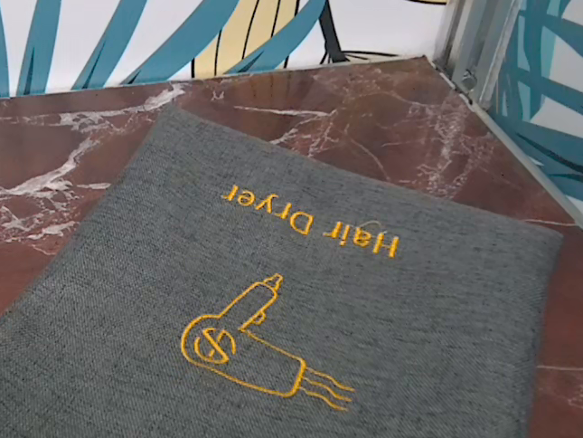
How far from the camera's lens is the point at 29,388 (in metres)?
0.219

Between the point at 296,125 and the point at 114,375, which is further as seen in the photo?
the point at 296,125

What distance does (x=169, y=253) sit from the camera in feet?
0.928

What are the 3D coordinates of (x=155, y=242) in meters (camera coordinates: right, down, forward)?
(-0.067, 0.011, 0.285)

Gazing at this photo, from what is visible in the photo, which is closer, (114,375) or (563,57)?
(114,375)

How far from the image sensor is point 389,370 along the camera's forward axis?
0.253 metres

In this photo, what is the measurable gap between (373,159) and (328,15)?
0.150m

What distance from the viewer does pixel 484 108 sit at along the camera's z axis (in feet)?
1.710

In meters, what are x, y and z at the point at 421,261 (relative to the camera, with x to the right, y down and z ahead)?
(0.055, 0.020, 0.302)

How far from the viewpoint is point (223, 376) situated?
0.243 metres

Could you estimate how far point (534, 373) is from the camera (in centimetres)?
26.1

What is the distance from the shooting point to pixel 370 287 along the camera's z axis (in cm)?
28.9

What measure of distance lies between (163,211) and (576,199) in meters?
0.279

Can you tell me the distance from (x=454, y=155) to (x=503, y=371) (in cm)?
15.8

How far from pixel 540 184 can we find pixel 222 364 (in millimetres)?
215

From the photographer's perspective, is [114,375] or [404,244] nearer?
[114,375]

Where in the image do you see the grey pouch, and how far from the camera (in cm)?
(240, 398), 23.6 cm

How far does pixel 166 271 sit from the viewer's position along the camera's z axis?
276mm
